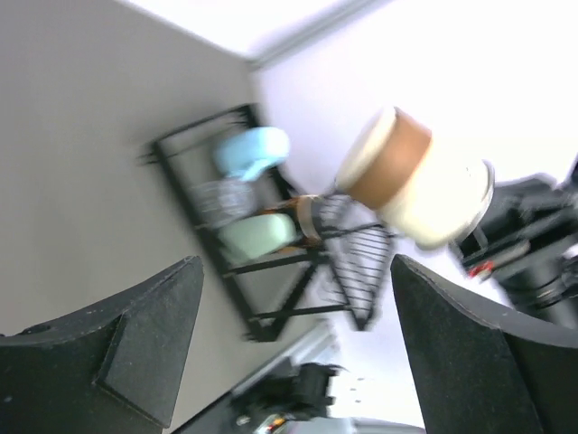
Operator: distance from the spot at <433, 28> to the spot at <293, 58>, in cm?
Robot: Close to 35.4 cm.
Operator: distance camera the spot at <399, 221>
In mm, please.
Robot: The spot at <399, 221> sits about 236 mm away.
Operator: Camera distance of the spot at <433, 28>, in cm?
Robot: It's roughly 76.6 cm from the lens.
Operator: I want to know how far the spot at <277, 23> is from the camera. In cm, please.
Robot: Estimated at 85.2 cm.
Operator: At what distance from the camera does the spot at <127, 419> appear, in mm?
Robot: About 85 mm.
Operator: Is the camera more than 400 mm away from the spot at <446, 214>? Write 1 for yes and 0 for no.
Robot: 0
